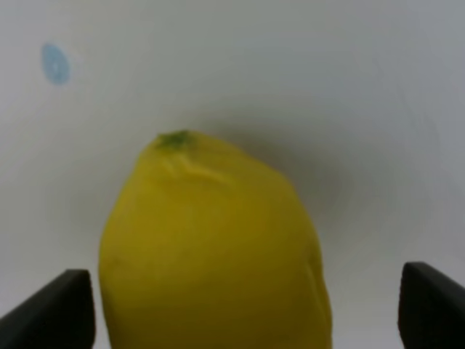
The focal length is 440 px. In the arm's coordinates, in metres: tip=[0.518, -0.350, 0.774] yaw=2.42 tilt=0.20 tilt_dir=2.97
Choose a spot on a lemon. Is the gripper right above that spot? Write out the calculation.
Lemon: pixel (215, 246)
Going straight down, the gripper lands at: (248, 289)
Offset right in the picture ≈ -0.010 m
Offset up in the picture ≈ 0.019 m
Picture right, in the arm's axes = (cos(yaw), sin(yaw)) = (cos(2.42), sin(2.42)) = (-0.751, 0.661)
Picture up, in the arm's axes = (-sin(yaw), cos(yaw)) = (-0.661, -0.751)
Move = offset right × picture right + offset up × picture up = -0.010 × (-0.751, 0.661) + 0.019 × (-0.661, -0.751) = (-0.005, -0.021) m
Target = tip + move = (0.518, -0.350) + (-0.005, -0.021) = (0.513, -0.371) m
Distance to move = √((-0.005)² + (-0.021)²) = 0.022 m
Lined up (within 0.02 m)? 0.022 ≥ 0.02, so no
